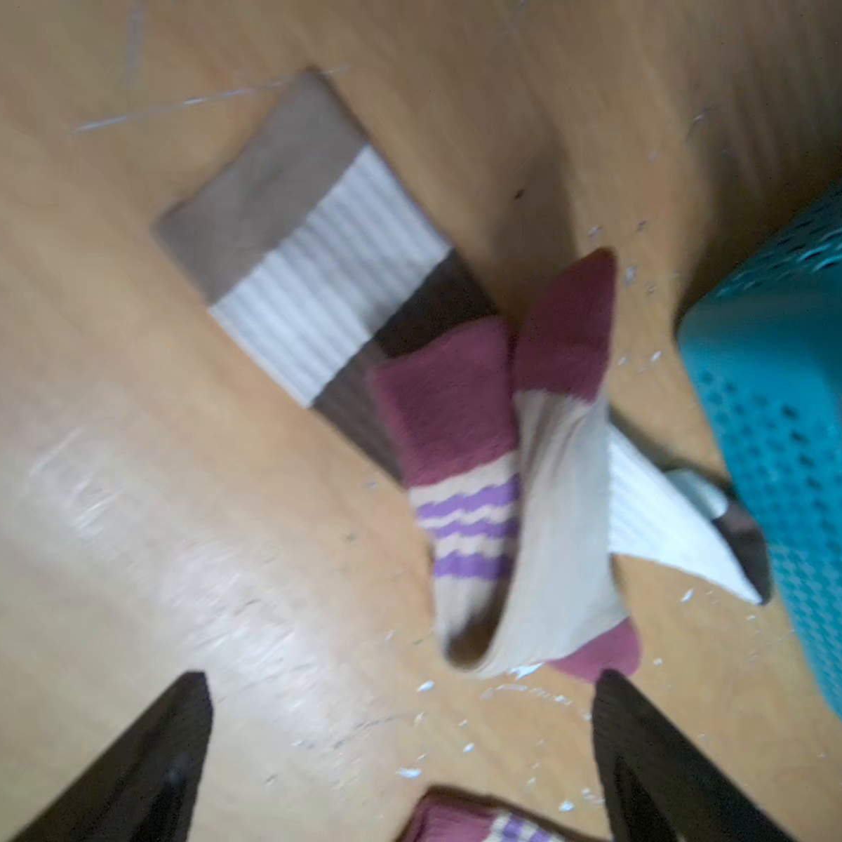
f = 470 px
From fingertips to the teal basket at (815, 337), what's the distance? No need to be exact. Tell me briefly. Distance is 15 centimetres.
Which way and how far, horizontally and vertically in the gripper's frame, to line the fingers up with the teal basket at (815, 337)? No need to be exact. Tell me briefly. You'd move 13 centimetres to the right and 5 centimetres up.
